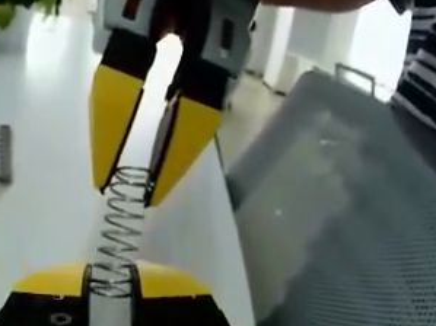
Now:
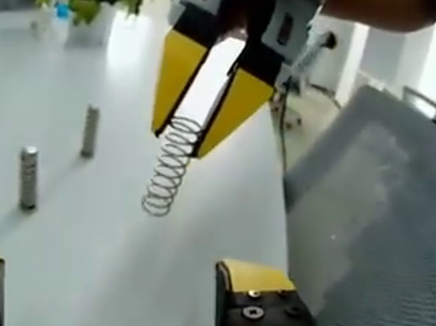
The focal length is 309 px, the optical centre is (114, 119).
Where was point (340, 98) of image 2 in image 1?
[269, 79]
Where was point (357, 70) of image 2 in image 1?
[285, 50]
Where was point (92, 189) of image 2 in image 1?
[14, 222]
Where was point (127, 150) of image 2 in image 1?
[50, 169]
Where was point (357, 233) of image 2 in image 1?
[317, 230]
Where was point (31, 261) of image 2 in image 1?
out of view
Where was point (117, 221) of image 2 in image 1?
[45, 258]
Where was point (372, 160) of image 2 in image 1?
[323, 151]
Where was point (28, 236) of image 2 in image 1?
out of view
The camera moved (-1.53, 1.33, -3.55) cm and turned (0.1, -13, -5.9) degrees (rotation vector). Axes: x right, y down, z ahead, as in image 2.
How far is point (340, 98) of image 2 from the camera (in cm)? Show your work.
Same point in image 1: (269, 79)
Lens distortion: too large to triangulate
Estimated depth ≈ 372.2 cm
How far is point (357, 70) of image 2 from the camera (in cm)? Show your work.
Same point in image 1: (285, 50)
Lens distortion: too large to triangulate
Estimated depth ≈ 341.9 cm
